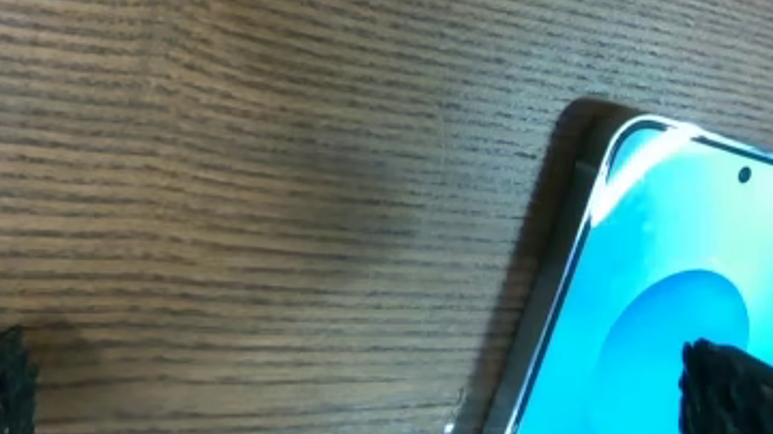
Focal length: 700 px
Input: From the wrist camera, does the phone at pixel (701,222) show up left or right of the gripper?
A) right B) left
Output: A)
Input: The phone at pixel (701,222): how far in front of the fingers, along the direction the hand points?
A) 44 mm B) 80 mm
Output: A)
